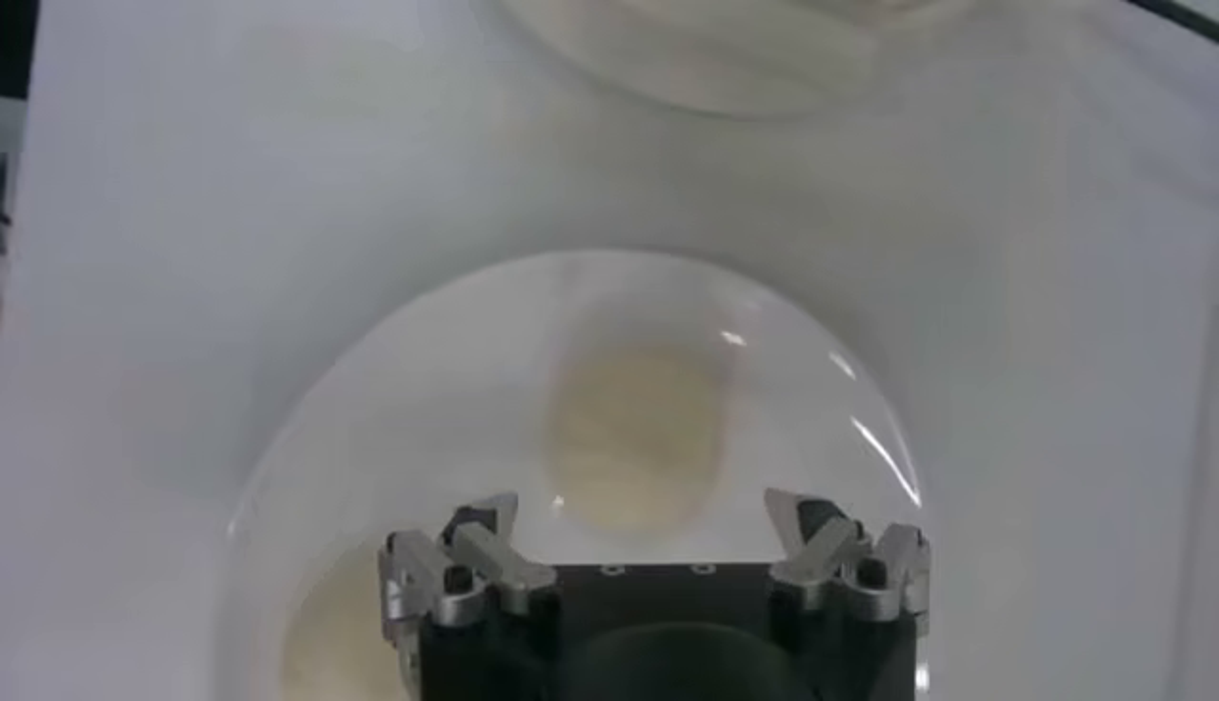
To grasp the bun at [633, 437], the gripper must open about 7.5 cm.
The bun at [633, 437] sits 27.4 cm from the camera.
